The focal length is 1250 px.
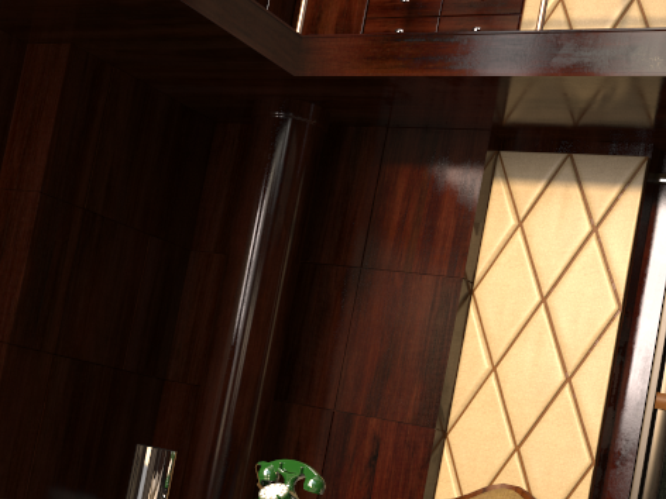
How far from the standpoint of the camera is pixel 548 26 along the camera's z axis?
5.25 meters

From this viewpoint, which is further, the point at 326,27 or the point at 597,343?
the point at 326,27

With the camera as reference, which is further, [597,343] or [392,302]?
[392,302]

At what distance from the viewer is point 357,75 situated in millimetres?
4741

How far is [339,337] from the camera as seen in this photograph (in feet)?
17.3

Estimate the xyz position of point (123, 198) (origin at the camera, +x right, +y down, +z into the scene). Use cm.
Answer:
(-89, -22, 528)

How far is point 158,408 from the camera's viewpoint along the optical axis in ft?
18.5

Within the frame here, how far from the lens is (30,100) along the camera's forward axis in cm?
497

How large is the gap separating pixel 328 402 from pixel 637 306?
4.18 ft

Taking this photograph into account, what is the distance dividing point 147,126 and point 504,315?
170 centimetres

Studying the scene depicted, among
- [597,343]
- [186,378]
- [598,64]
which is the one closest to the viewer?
[598,64]

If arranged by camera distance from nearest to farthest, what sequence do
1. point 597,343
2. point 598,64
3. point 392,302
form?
point 598,64 → point 597,343 → point 392,302

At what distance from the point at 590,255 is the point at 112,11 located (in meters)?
2.03

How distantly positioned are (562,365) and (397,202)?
96cm

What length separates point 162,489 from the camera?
2.81 meters

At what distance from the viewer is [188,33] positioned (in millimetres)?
4559

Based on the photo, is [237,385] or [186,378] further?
[186,378]

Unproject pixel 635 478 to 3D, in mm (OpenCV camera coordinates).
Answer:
(1129, 865, 4834)

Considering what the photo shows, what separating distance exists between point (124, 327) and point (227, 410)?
2.20 feet

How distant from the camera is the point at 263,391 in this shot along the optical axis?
5080 mm

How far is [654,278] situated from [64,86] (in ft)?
7.87

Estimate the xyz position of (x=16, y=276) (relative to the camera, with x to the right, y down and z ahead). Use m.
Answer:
(-1.24, 0.10, 4.80)

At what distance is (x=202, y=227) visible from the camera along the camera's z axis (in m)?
5.74
